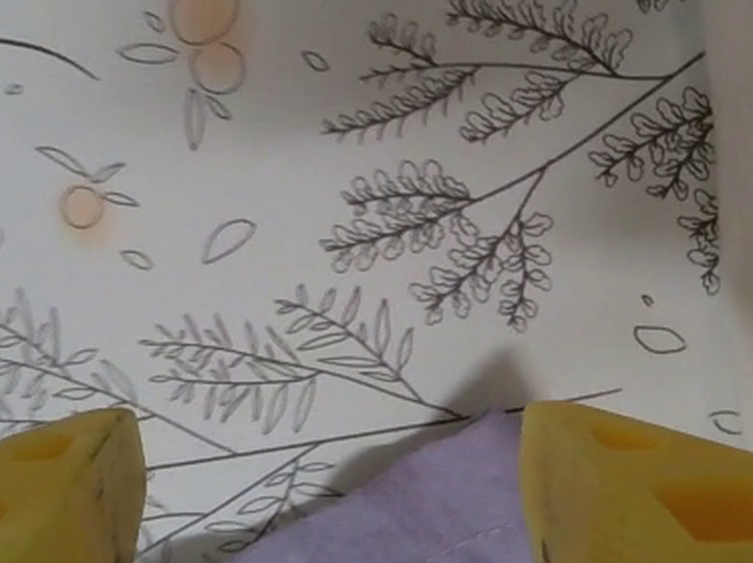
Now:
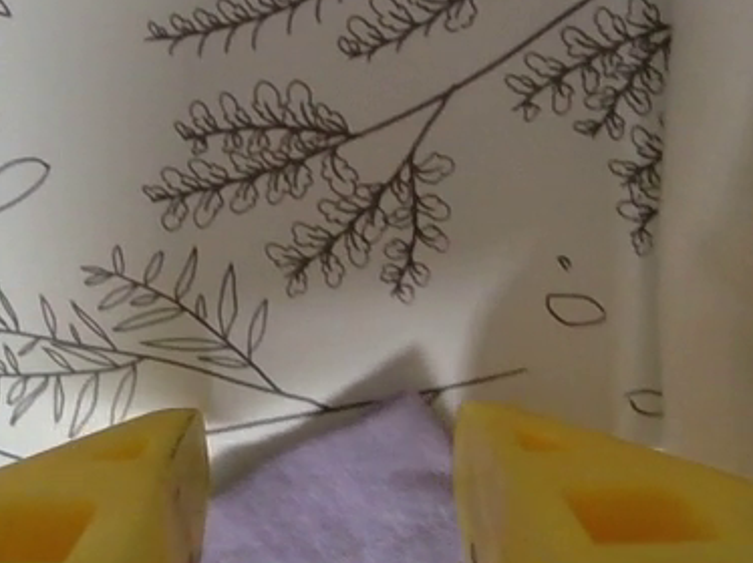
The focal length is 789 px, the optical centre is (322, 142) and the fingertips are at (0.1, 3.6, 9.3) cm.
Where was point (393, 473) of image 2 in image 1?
[496, 472]
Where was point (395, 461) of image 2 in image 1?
[497, 461]
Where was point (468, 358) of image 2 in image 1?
[575, 379]
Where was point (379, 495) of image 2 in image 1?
[487, 490]
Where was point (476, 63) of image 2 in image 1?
[565, 143]
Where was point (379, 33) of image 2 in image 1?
[490, 123]
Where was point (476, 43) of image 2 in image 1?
[564, 128]
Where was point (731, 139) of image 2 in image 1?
out of view
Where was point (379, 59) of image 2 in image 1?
[491, 142]
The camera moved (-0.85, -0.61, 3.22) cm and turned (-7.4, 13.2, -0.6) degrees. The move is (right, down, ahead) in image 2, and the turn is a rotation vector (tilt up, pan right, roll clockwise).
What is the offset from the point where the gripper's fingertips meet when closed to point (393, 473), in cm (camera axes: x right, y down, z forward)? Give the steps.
In image 1: (496, 472)
Lens distortion: small
Corrected for the turn = (496, 472) rotated by (7.4, -13.2, 0.6) degrees = (305, 352)
Disparity in y = 352 − 473 = -121 px
Pixels from centre = 352 − 142 = 210 px
Depth = (focal length × move down − pixels from centre × move ahead) / disparity = (789 × (-0.61) − 210 × 3.22) / (-121) = (-481.29 − 676.2) / (-121) = -1157.49 / (-121) = 9.6 cm
Right of the camera = (x − centre x) × depth / focal length = (393 − 322) × 9.6 / 789 = 0.9 cm
Down from the camera = (y − centre y) × depth / focal length = (473 − 142) × 9.6 / 789 = 4.0 cm
From the fingertips = (right, down, depth) − fingertips = (0.9, 4.0, 9.6) − (0.1, 3.6, 9.3) = (0.8, 0.4, 0.3) cm
Between the fingers? yes
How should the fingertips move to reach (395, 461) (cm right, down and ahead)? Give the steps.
In image 1: (497, 461)
Lens distortion: small
Corrected for the turn = (497, 461) rotated by (7.4, -13.2, 0.6) degrees = (306, 342)
Disparity in y = 342 − 461 = -119 px
Pixels from centre = 342 − 142 = 200 px
Depth = (focal length × move down − pixels from centre × move ahead) / disparity = (789 × (-0.61) − 200 × 3.22) / (-119) = (-481.29 − 644) / (-119) = -1125.29 / (-119) = 9.5 cm
Right of the camera = (x − centre x) × depth / focal length = (395 − 322) × 9.5 / 789 = 0.9 cm
Down from the camera = (y − centre y) × depth / focal length = (461 − 142) × 9.5 / 789 = 3.8 cm
From the fingertips = (right, down, depth) − fingertips = (0.9, 3.8, 9.5) − (0.1, 3.6, 9.3) = (0.8, 0.2, 0.2) cm
Between the fingers? yes
